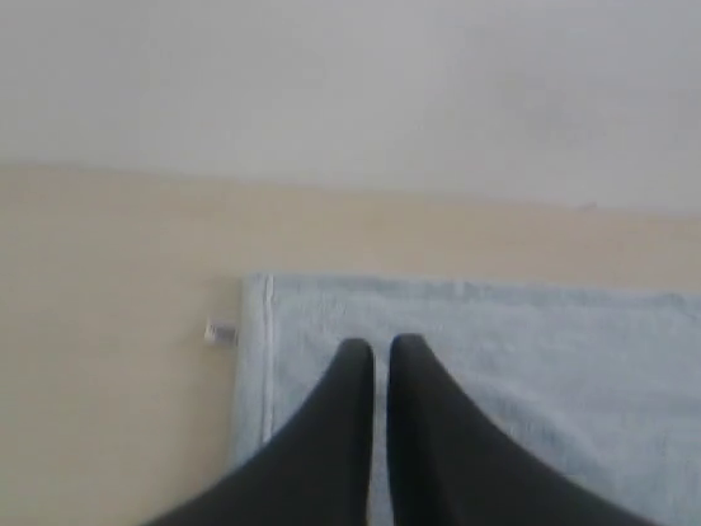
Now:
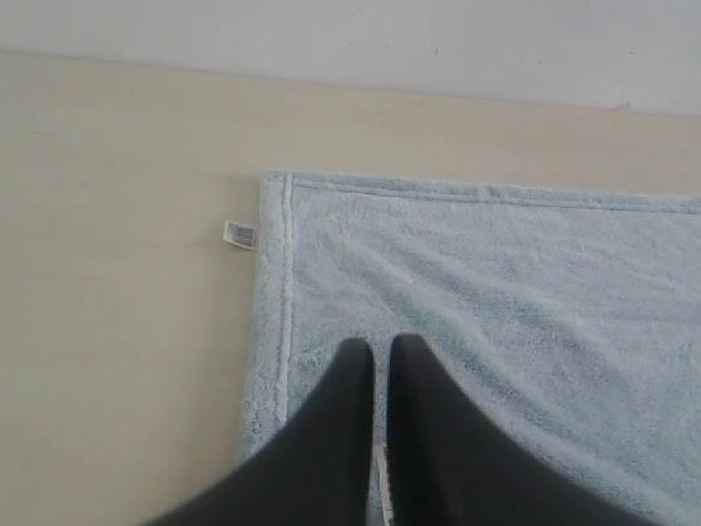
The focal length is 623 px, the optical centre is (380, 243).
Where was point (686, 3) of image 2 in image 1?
[640, 113]
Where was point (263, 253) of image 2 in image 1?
[244, 355]
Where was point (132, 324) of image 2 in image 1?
[111, 426]
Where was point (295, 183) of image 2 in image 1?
[276, 282]
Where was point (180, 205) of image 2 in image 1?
[165, 306]
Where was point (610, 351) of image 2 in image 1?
[587, 443]
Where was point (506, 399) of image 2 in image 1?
hidden
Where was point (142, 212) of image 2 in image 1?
[127, 314]
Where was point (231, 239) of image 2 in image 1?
[213, 340]
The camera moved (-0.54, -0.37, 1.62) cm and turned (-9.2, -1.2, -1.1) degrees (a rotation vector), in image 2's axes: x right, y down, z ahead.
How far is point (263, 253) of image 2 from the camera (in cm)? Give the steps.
Same point in image 1: (244, 355)
Lens distortion: small
Without the rotation = (244, 355) rotated by (9.2, 1.2, 1.1) degrees = (258, 251)
Parallax in x = 258 − 263 = -5 px, too small to triangulate
Estimated depth ≈ 40.7 cm
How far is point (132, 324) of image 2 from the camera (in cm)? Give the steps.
Same point in image 1: (111, 426)
Lens distortion: small
Without the rotation = (111, 426) rotated by (9.2, 1.2, 1.1) degrees = (132, 315)
Parallax in y = 315 − 324 = -9 px, too small to triangulate
Estimated depth ≈ 34.9 cm
